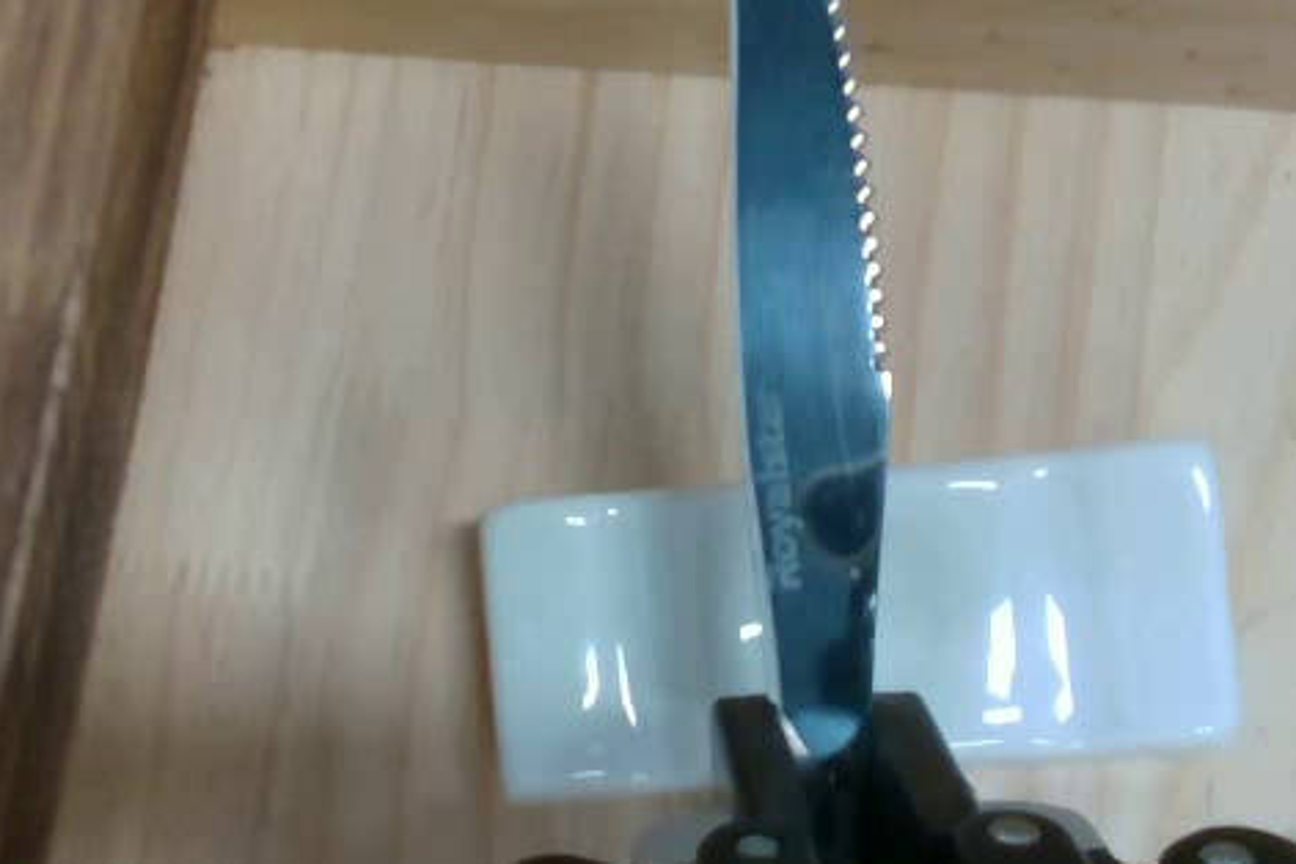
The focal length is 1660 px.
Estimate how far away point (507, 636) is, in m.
0.228
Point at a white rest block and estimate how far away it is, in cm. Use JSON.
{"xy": [603, 634], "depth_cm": 22.5}
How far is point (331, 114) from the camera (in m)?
0.266
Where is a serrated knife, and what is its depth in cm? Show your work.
Location: (807, 372)
Opposite edges: (742, 345), (880, 337)
Size in pixels = √((880 − 742)² + (345 − 337)²) = 138 px
Physical size ≈ 1.4 cm
Distance from the camera = focal length × physical size ÷ size in pixels = 1660 × 1.4 ÷ 138 = 16.8 cm
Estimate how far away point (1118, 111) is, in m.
0.250
